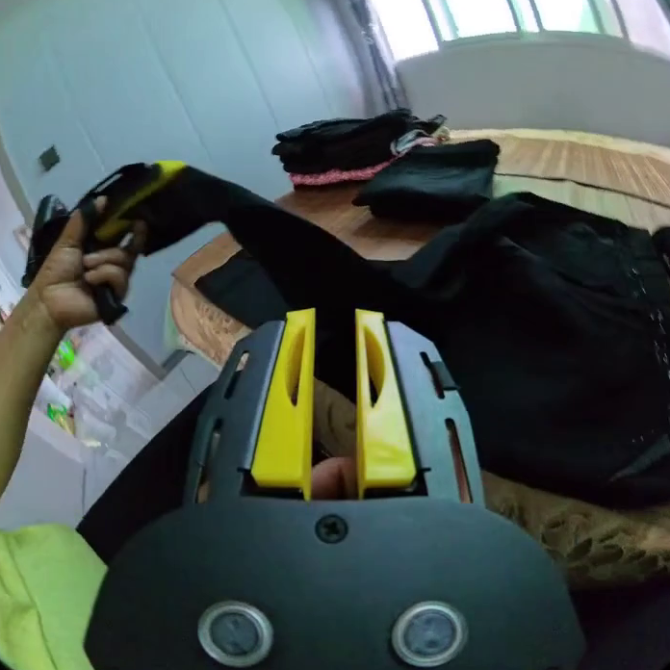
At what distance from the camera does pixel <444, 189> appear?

It's roughly 44.0cm from the lens.

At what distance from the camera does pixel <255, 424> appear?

It's roughly 7.1cm from the lens.

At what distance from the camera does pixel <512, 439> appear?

It's roughly 18.0cm from the lens.

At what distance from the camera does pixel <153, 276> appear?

It's roughly 129.3cm from the lens.

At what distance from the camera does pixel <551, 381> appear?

It's roughly 19.3cm from the lens.

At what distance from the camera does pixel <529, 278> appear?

It's roughly 25.7cm from the lens.

